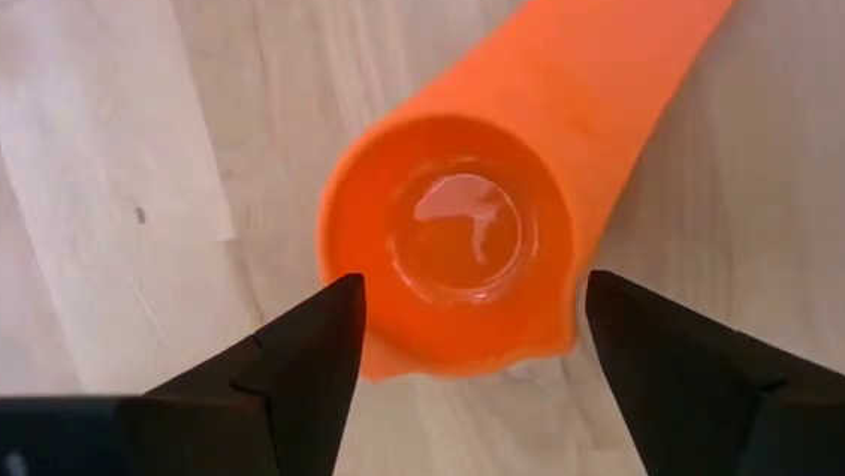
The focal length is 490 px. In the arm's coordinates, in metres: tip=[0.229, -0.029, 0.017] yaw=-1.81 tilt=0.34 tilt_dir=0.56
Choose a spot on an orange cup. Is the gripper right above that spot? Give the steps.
Orange cup: pixel (455, 247)
Going straight down, the gripper lands at: (492, 280)
Offset right in the picture ≈ -0.010 m
Offset up in the picture ≈ 0.008 m
Picture right, in the arm's axes = (cos(yaw), sin(yaw)) = (cos(-1.81), sin(-1.81)) = (-0.237, -0.972)
Picture up, in the arm's axes = (-sin(yaw), cos(yaw)) = (0.972, -0.237)
Move = offset right × picture right + offset up × picture up = -0.010 × (-0.237, -0.972) + 0.008 × (0.972, -0.237) = (0.010, 0.008) m
Target = tip + move = (0.229, -0.029) + (0.010, 0.008) = (0.239, -0.021) m
Distance to move = √(0.010² + 0.008²) = 0.013 m
Lined up (within 0.02 m)? 0.013 < 0.02, so yes
